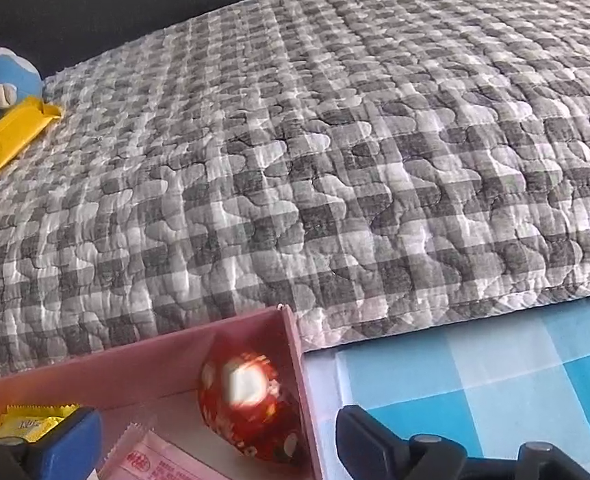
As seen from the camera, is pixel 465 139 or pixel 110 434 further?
pixel 465 139

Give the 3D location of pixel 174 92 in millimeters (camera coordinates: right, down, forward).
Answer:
(-108, -139, 450)

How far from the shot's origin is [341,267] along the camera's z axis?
0.26m

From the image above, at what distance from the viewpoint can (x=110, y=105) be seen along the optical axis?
1.583 feet

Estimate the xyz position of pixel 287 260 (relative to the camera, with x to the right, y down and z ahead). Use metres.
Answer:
(-0.004, 0.011, 0.261)

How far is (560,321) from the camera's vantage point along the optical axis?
0.812 feet

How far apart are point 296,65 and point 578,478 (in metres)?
0.37

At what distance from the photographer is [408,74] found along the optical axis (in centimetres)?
32.1

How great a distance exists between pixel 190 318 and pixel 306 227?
0.258 ft

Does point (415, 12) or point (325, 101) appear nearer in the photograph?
point (325, 101)

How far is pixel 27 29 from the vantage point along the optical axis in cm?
62.2

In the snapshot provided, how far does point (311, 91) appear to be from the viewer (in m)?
0.34

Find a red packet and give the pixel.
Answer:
(250, 406)

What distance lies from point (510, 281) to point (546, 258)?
2.5 centimetres

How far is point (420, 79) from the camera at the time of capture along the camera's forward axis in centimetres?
31.3

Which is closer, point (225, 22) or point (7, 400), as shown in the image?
point (7, 400)

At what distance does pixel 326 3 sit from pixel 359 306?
1.307ft

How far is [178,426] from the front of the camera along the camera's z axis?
0.800 ft
